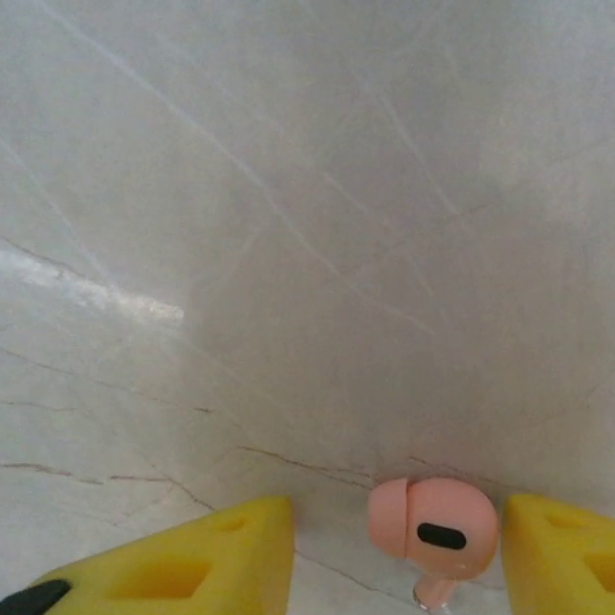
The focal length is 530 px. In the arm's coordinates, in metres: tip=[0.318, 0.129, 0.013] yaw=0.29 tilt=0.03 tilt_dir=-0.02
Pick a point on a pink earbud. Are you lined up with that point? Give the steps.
Pink earbud: at (434, 527)
Going straight down, the gripper lands at: (395, 523)
Offset right in the picture ≈ 0.005 m
Offset up in the picture ≈ 0.008 m
Picture right, in the arm's axes = (cos(yaw), sin(yaw)) = (cos(0.29), sin(0.29)) = (0.958, 0.286)
Picture up, in the arm's axes = (-sin(yaw), cos(yaw)) = (-0.286, 0.958)
Move = offset right · picture right + offset up · picture up = 0.005 · (0.958, 0.286) + 0.008 · (-0.286, 0.958) = (0.003, 0.009) m
Goal = tip + move = (0.318, 0.129) + (0.003, 0.009) = (0.321, 0.138) m
Distance to move = √(0.003² + 0.009²) = 0.009 m
Lined up (within 0.02 m)? 0.009 < 0.02, so yes
